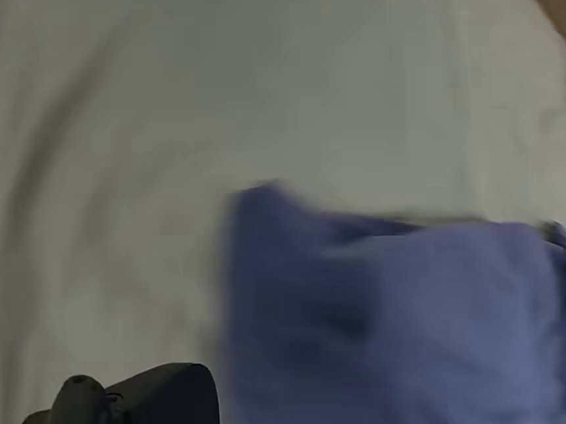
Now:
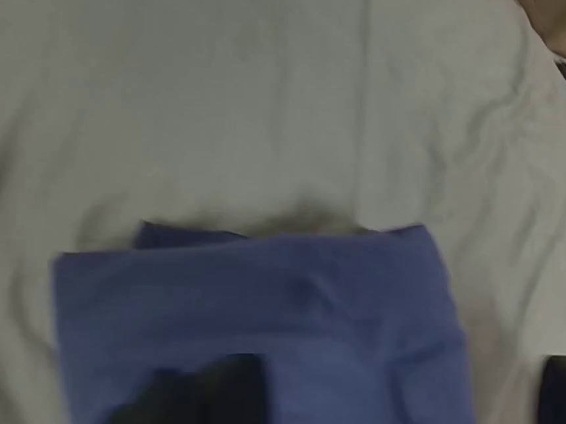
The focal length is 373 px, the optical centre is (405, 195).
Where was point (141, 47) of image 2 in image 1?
[253, 1]
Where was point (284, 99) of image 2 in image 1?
[393, 75]
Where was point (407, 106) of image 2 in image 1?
[491, 102]
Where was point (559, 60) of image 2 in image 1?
out of view
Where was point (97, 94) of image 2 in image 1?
[209, 32]
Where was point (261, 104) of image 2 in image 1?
[373, 75]
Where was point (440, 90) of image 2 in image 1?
[514, 93]
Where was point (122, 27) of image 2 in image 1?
out of view
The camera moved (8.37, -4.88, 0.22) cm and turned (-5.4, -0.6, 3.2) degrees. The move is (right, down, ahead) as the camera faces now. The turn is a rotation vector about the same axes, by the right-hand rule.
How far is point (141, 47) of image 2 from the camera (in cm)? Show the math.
Same point in image 1: (253, 1)
Lens distortion: too large to triangulate
Estimated depth ≈ 23.1 cm
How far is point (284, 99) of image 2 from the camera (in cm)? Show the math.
Same point in image 1: (393, 75)
Lens distortion: too large to triangulate
Estimated depth ≈ 28.4 cm
